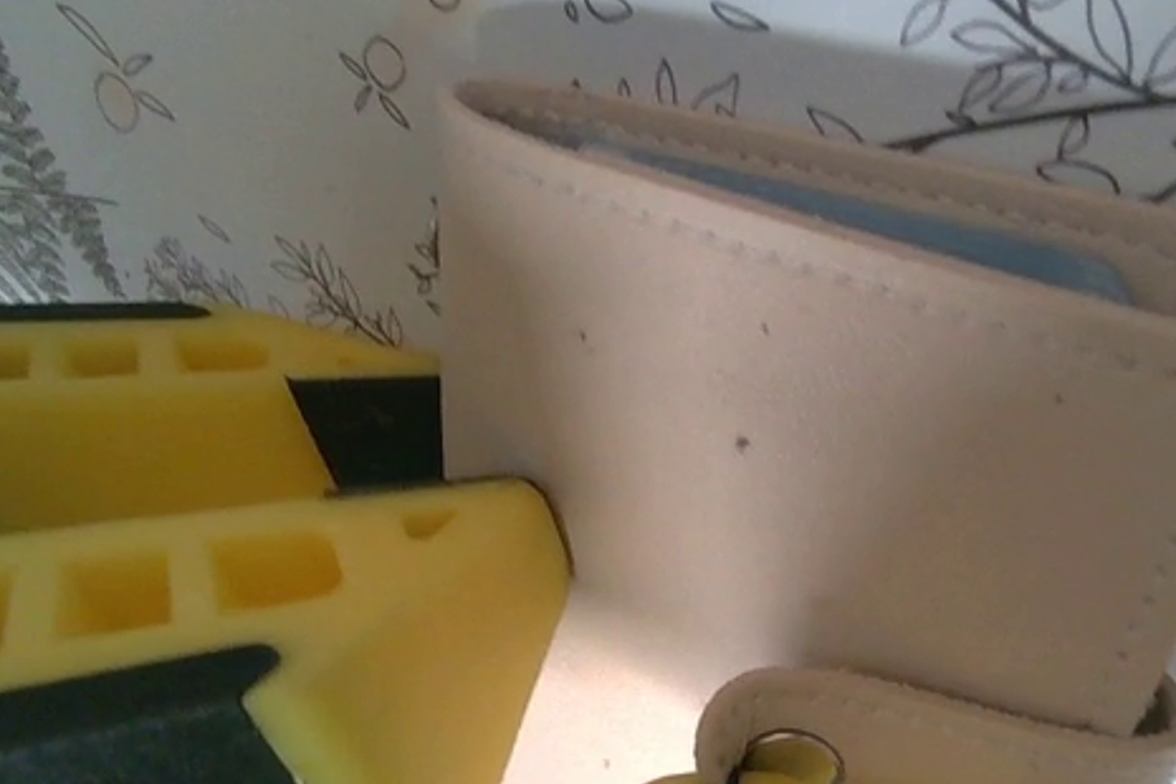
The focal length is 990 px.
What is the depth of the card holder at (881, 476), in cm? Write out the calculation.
Actual size ~ 5.2 cm
Edge pixels: (791, 726), (883, 151)
Size in pixels = sqrt((883 - 791)**2 + (726 - 151)**2) = 582 px
Distance = focal length * actual size / size in pixels = 990 * 5.2 / 582 = 8.8 cm
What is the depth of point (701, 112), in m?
0.09
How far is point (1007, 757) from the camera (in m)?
0.09
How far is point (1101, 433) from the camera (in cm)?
7.3
